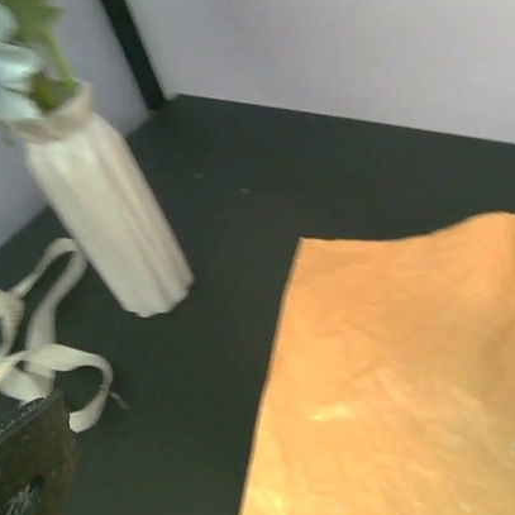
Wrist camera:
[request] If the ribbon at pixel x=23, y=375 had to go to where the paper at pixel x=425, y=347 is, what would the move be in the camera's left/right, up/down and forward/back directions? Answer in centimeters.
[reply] 38.1 cm right, then 4.2 cm up, then 6.8 cm back
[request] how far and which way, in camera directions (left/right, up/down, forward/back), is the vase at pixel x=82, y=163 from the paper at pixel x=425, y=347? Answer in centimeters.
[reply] 28.1 cm left, then 15.2 cm up, then 2.9 cm back
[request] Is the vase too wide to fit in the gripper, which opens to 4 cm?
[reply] yep
